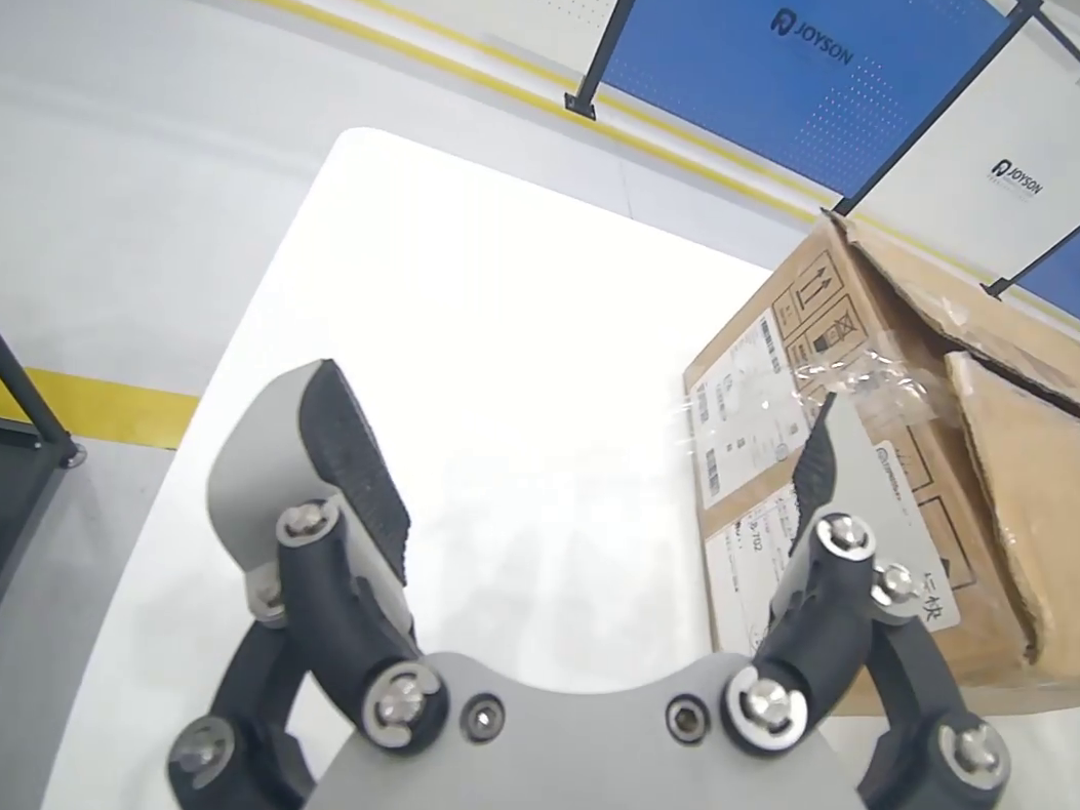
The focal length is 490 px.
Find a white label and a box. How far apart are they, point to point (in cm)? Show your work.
White label: pixel (941, 612), depth ≈ 17.3 cm
Box: pixel (1028, 511), depth ≈ 17.0 cm
Offset across the image ≈ 4.9 cm
Depth offset = 17.3 - 17.0 = 0.3 cm
Total distance = √(offset across the image² + depth offset²) = √(4.9² + 0.3²) = 4.9 cm
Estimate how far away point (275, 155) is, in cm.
119.4
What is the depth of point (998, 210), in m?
2.451
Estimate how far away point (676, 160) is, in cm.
212.7
